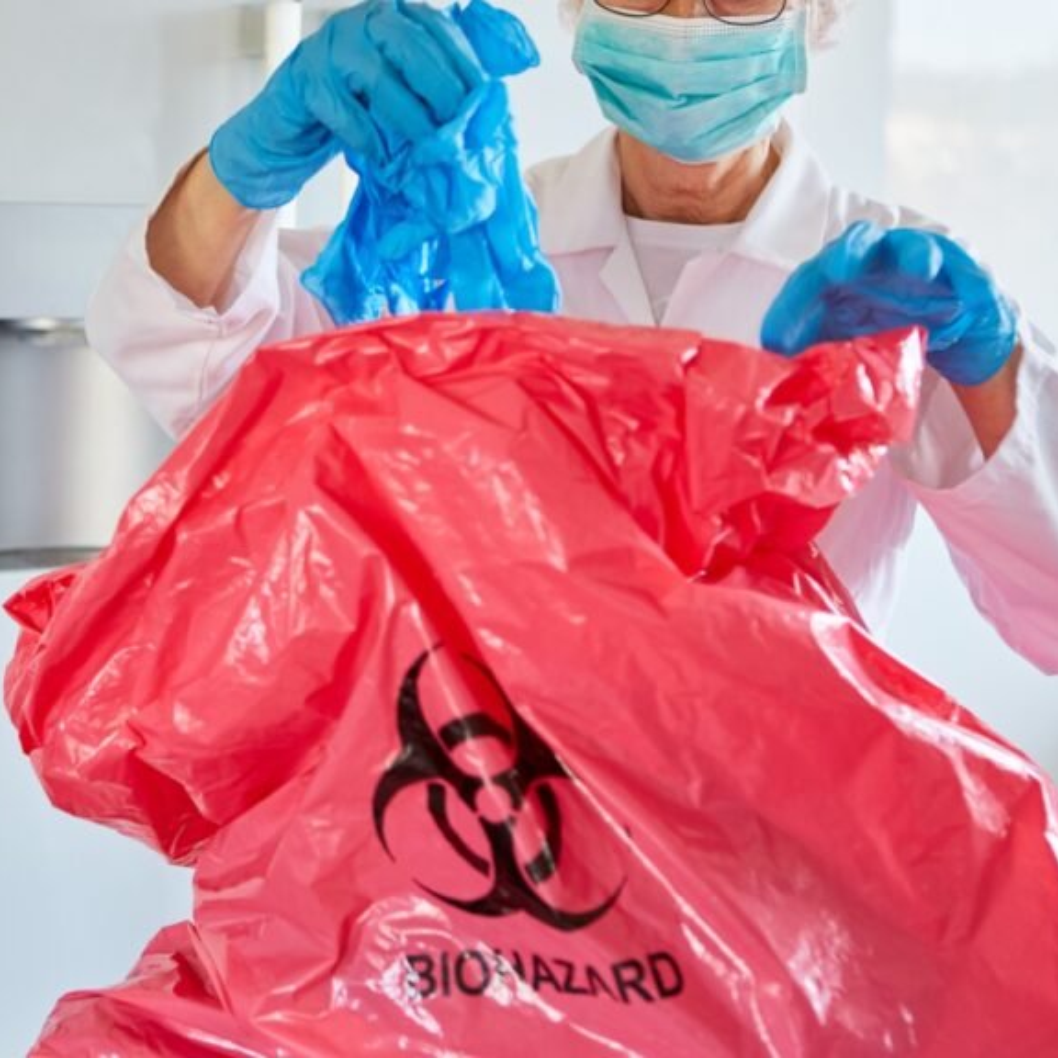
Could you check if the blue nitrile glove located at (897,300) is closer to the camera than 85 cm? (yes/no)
No

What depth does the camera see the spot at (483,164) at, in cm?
The depth is 218.4 cm.

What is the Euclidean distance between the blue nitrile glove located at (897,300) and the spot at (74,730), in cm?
63.7 cm

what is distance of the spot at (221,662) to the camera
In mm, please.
Roughly 2004 mm from the viewpoint.

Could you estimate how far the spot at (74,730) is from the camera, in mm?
2079 mm.

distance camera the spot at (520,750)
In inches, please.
I'd say 76.2 in.

